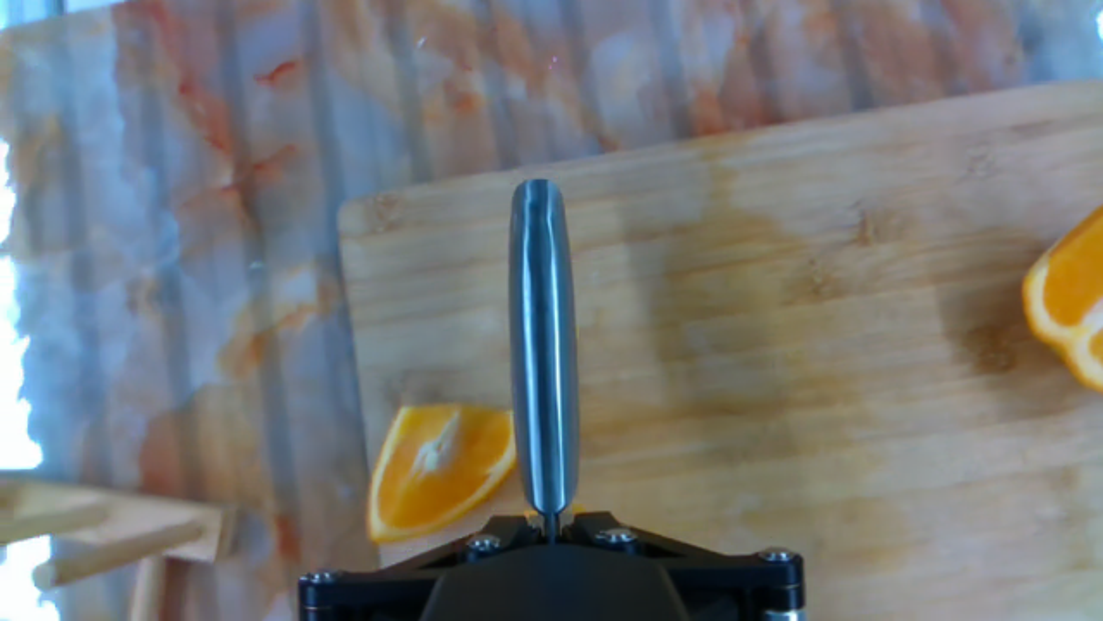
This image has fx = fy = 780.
Verify: width of the orange near (450, 454) > 2.4cm?
Answer:
Yes
Camera-to-orange near (450, 454) range? In centimeters, please. Roughly is fine. Leave out the unit.
Answer:
29
